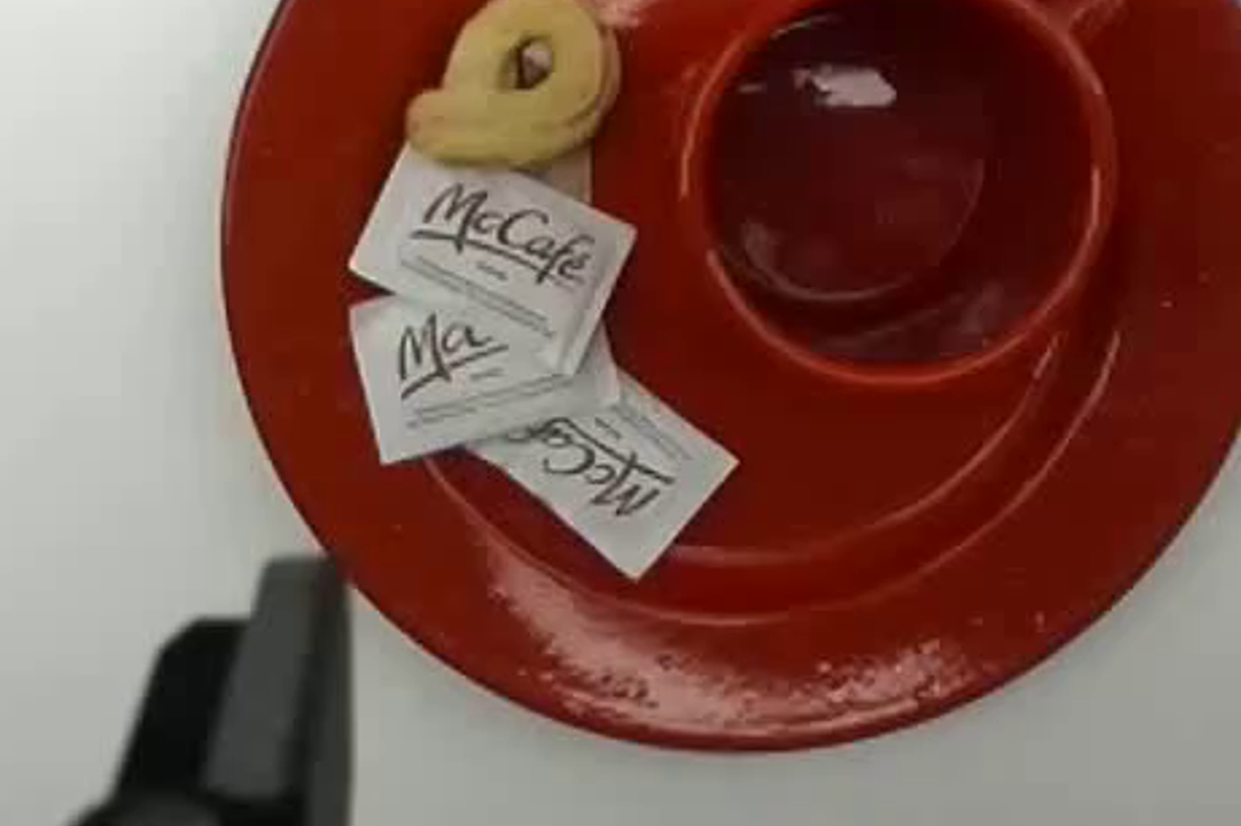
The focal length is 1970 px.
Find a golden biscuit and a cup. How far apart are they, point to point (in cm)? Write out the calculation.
Golden biscuit: pixel (472, 122), depth ≈ 48.7 cm
Cup: pixel (900, 154), depth ≈ 49.6 cm
Offset across the image ≈ 10.7 cm
Depth offset = 49.6 − 48.7 = 0.9 cm
Straight-line distance = √(offset across the image² + depth offset²) = √(10.7² + 0.9²) = 10.7 cm
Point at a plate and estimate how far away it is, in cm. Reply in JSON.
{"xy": [1156, 469], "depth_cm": 50.2}
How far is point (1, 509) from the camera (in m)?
0.54
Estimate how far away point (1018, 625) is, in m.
0.51
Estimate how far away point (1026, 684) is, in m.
0.53
